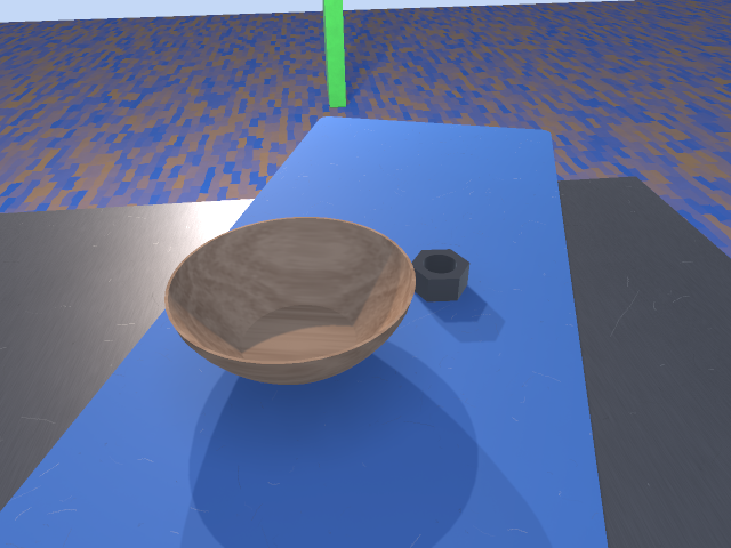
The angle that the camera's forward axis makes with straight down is 55°.
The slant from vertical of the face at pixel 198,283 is 30°.
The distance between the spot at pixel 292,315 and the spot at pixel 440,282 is 88 mm.
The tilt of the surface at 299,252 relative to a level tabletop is 55°.
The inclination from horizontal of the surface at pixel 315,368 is 69°.
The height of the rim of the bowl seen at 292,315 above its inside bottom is 42 mm.
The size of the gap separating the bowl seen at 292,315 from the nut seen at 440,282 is 33 mm.
